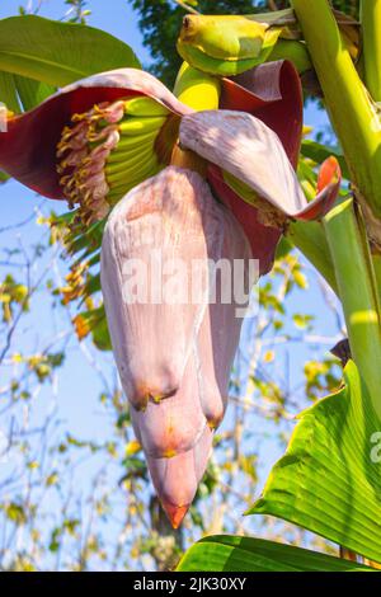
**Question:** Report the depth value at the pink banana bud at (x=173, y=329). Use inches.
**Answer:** 42.1

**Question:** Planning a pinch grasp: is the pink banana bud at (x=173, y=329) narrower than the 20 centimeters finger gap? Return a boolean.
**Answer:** True

